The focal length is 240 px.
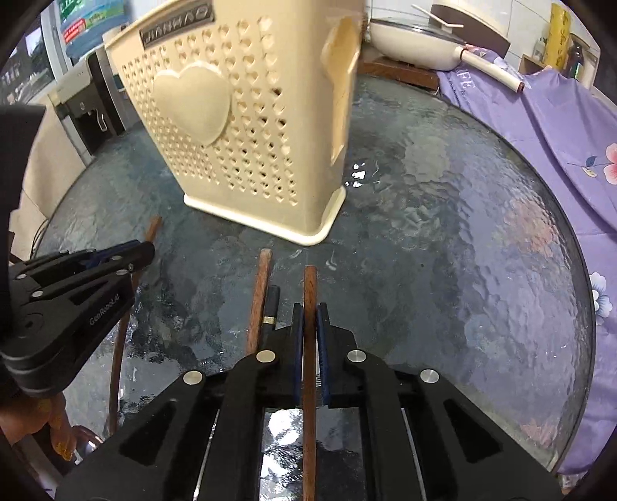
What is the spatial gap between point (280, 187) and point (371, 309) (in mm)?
90

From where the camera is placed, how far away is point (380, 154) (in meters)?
0.219

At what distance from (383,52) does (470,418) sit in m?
0.744

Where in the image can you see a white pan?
(420,46)

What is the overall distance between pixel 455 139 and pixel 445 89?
35.2 cm

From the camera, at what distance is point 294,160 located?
10.5 cm

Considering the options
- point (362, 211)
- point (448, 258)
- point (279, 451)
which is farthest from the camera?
point (362, 211)

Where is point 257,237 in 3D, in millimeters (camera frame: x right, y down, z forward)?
(-37, -8, 169)

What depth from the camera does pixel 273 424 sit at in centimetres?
10.3

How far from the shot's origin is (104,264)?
0.317 ft

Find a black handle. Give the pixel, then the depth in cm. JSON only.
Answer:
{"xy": [270, 304], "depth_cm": 13.8}

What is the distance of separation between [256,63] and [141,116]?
10.7cm

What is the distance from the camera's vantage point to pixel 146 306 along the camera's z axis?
14.1cm

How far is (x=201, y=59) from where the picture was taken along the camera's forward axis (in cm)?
6.7

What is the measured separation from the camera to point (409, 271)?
14.9 cm

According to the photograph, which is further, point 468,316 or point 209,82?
point 468,316

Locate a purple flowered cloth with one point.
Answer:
(547,127)

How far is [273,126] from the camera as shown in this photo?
9.1 centimetres

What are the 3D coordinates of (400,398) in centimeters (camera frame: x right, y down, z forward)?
(3.0, 4.9, 6.2)

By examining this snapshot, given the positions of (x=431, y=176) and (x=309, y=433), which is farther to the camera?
(x=431, y=176)
